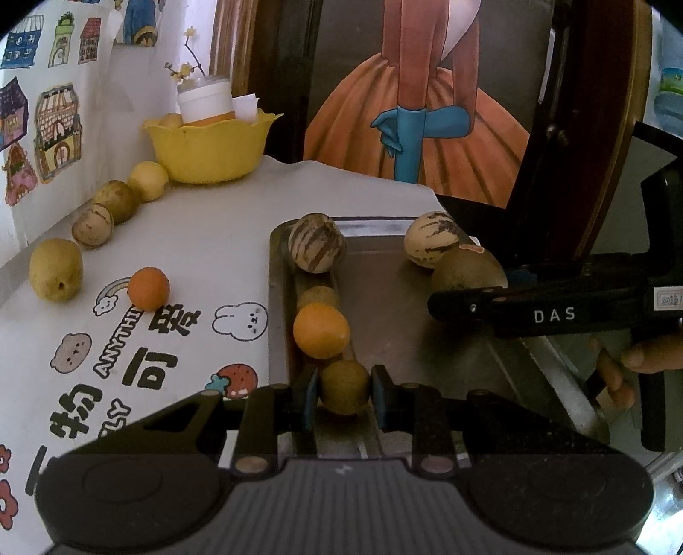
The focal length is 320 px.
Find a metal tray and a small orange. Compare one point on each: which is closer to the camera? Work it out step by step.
Metal tray: pixel (383, 290), depth ≈ 26.2 cm
Small orange: pixel (321, 328), depth ≈ 18.2 cm
Compare the depths: 18.2 < 26.2
Answer: small orange
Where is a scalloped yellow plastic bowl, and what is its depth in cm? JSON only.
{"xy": [221, 151], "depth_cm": 36.9}
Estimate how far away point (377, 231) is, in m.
0.34
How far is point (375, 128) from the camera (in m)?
0.70
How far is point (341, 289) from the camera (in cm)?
25.7
